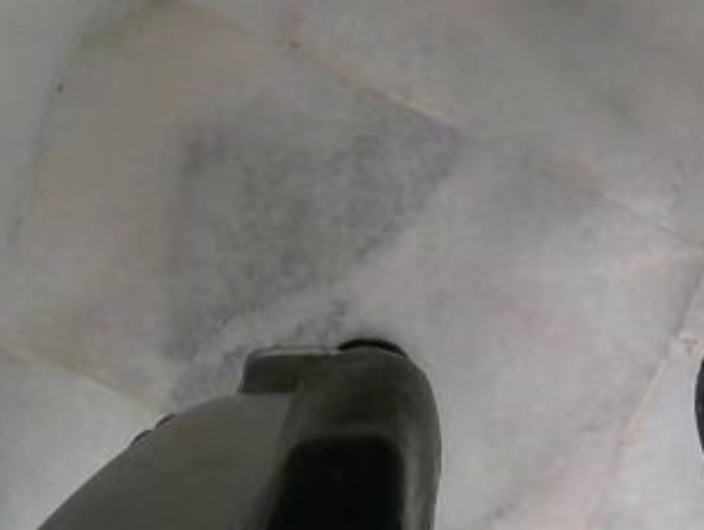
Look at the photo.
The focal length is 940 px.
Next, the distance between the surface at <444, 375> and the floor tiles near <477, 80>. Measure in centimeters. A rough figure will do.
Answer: 20 cm.
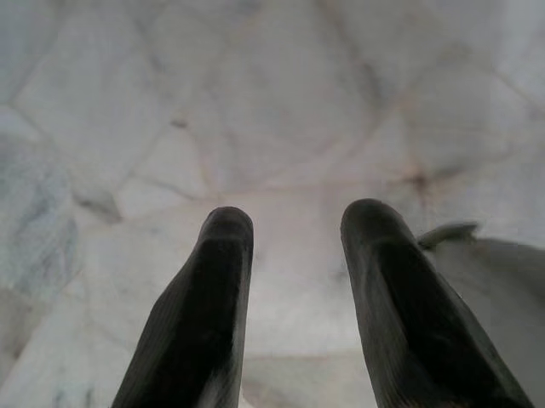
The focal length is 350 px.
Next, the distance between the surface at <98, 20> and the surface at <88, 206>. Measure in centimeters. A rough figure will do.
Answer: 45 cm.
